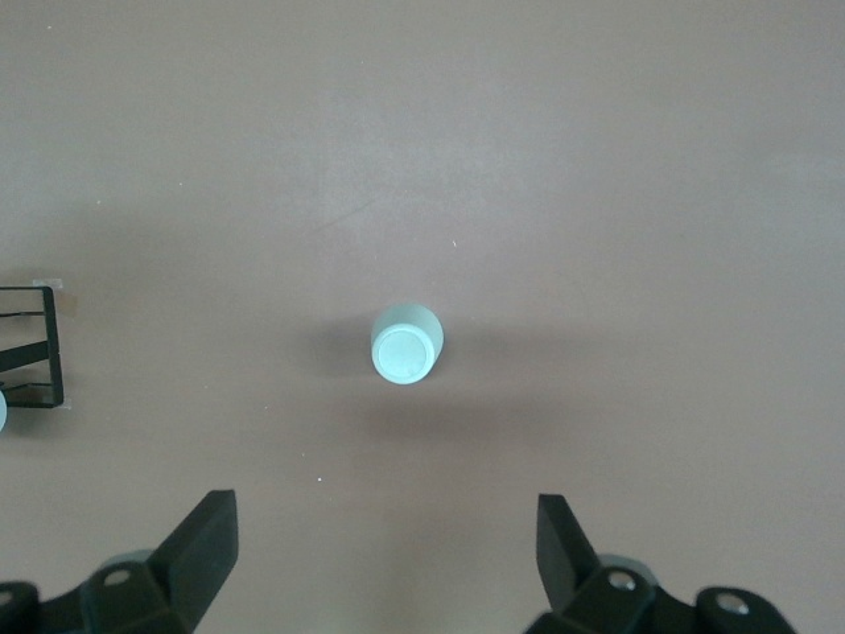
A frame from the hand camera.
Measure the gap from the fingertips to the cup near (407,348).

That's about 29.9 centimetres.

